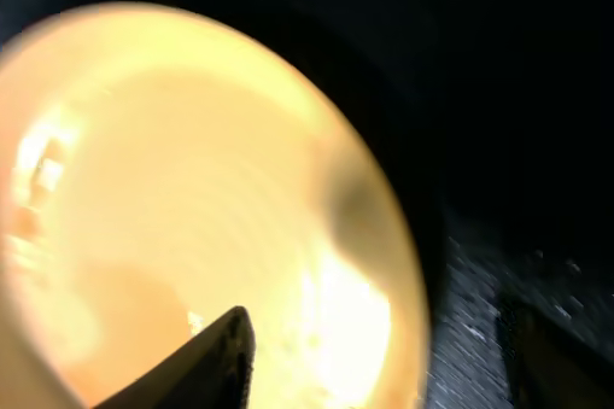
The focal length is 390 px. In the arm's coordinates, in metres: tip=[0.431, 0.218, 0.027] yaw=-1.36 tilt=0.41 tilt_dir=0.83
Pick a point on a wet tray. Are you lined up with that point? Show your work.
Wet tray: at (466, 290)
Going straight down, the gripper lands at: (388, 291)
Offset right in the picture ≈ 0.024 m
Offset up in the picture ≈ 0.003 m
Picture right, in the arm's axes = (cos(yaw), sin(yaw)) = (cos(-1.36), sin(-1.36)) = (0.209, -0.978)
Picture up, in the arm's axes = (-sin(yaw), cos(yaw)) = (0.978, 0.209)
Move = offset right × picture right + offset up × picture up = 0.024 × (0.209, -0.978) + 0.003 × (0.978, 0.209) = (0.008, -0.023) m
Target = tip + move = (0.431, 0.218) + (0.008, -0.023) = (0.439, 0.195) m
Distance to move = √(0.008² + (-0.023)²) = 0.024 m
Lined up (within 0.02 m)? 0.024 ≥ 0.02, so no
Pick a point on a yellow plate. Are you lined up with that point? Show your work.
Yellow plate: at (189, 192)
Going straight down, the gripper lands at: (388, 291)
Offset right in the picture ≈ -0.071 m
Offset up in the picture ≈ 0.030 m
Picture right, in the arm's axes = (cos(yaw), sin(yaw)) = (cos(-1.36), sin(-1.36)) = (0.209, -0.978)
Picture up, in the arm's axes = (-sin(yaw), cos(yaw)) = (0.978, 0.209)
Move = offset right × picture right + offset up × picture up = -0.071 × (0.209, -0.978) + 0.030 × (0.978, 0.209) = (0.015, 0.076) m
Target = tip + move = (0.431, 0.218) + (0.015, 0.076) = (0.446, 0.294) m
Distance to move = √(0.015² + 0.076²) = 0.077 m
Lined up (within 0.02 m)? 0.077 ≥ 0.02, so no
